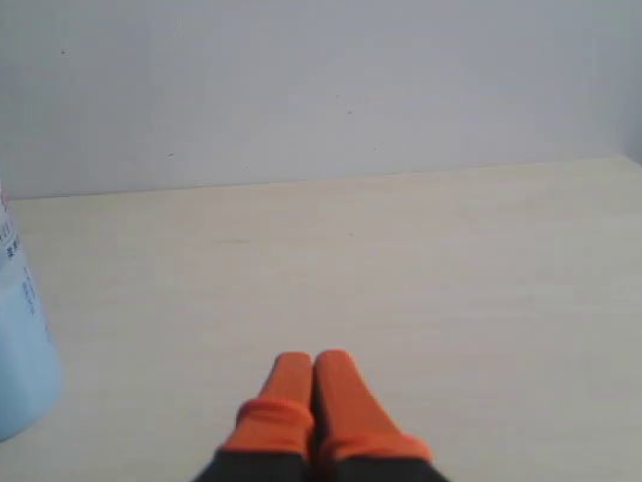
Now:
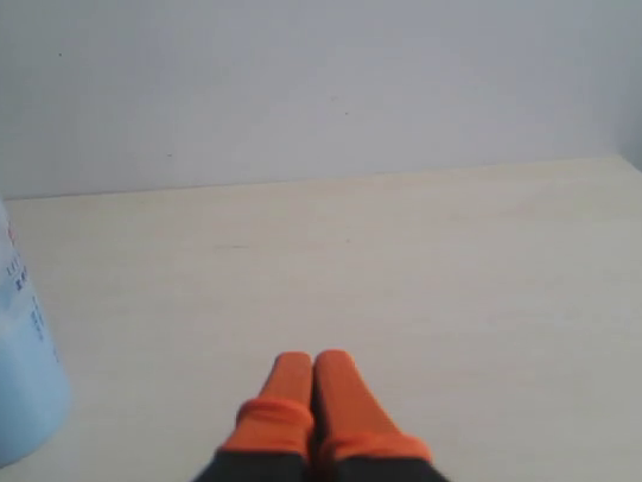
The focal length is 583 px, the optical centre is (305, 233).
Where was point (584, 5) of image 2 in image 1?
[584, 1]
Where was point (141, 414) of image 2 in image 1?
[134, 397]
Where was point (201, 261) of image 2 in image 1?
[199, 254]
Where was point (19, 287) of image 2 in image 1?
[10, 255]
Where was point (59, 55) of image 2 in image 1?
[62, 51]
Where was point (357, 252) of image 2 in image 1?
[359, 245]
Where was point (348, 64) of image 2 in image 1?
[349, 61]
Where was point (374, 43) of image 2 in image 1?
[375, 40]
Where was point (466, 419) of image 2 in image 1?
[471, 401]
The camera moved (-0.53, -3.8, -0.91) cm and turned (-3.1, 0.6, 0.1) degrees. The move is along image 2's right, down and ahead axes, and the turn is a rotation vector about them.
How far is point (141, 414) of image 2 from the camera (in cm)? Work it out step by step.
Match in image 1: (134, 397)
Lens distortion: small
With the camera's turn undone = (134, 397) rotated by (3.1, -0.6, -0.1) degrees = (130, 364)
Parallax in y = 364 − 414 = -50 px
Pixels from centre = 364 − 233 = 131 px
Depth = (focal length × move down − pixels from centre × move ahead) ÷ parallax = (583 × (-3.8) − 131 × (-0.91)) ÷ (-50) = (-2215.4 − (-119.21)) ÷ (-50) = -2096.19 ÷ (-50) = 41.9 cm
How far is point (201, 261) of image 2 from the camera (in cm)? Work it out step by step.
Match in image 1: (199, 254)
Lens distortion: small
With the camera's turn undone = (199, 254) rotated by (3.1, -0.6, -0.1) degrees = (193, 223)
Parallax in y = 223 − 261 = -38 px
Pixels from centre = 223 − 233 = -10 px
Depth = (focal length × move down − pixels from centre × move ahead) ÷ parallax = (583 × (-3.8) − (-10) × (-0.91)) ÷ (-38) = (-2215.4 − 9.1) ÷ (-38) = -2224.5 ÷ (-38) = 58.5 cm
